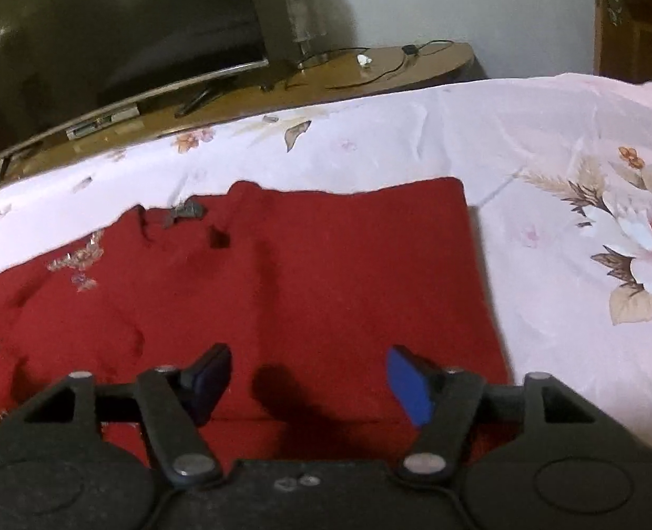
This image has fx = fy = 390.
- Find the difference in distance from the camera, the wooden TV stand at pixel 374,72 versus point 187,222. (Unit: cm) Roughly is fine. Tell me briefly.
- Close to 50 centimeters.
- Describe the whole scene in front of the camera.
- A folded red garment with some shiny decoration lies on a pale sheet printed with flowers and leaves. Behind it, a dark television stands on a wooden surface with some cables, against a pale wall. The black fingers of a gripper reach in from the bottom of the view.
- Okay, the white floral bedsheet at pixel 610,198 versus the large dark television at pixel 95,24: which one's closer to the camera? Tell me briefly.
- Closer: the white floral bedsheet
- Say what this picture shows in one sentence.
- A black gripper is positioned over a folded red garment on a floral sheet, with a television in the background.
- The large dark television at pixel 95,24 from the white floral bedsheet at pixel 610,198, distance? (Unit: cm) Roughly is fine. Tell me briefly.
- Approximately 112 centimeters.
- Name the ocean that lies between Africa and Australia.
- The Indian Ocean lies between Africa and Australia.
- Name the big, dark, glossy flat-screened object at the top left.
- A television
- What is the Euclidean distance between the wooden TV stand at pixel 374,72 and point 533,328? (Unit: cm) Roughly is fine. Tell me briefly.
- 79 centimeters or so.
